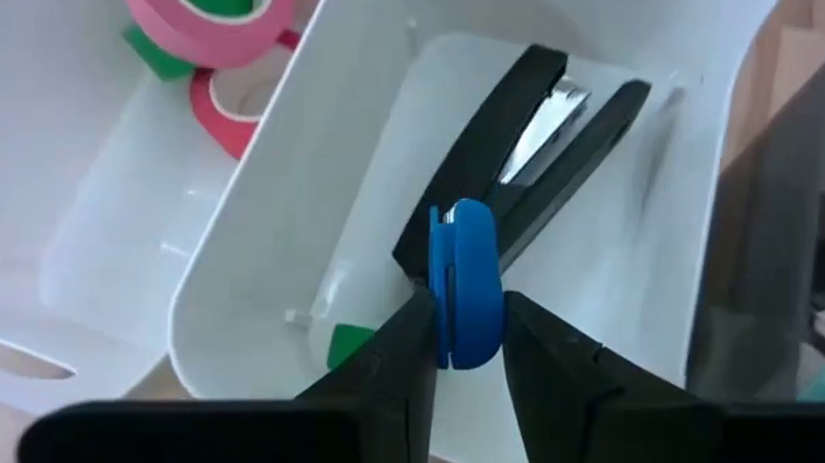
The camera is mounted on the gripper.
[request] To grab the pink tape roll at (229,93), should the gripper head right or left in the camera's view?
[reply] left
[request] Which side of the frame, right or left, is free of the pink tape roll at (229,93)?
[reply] right
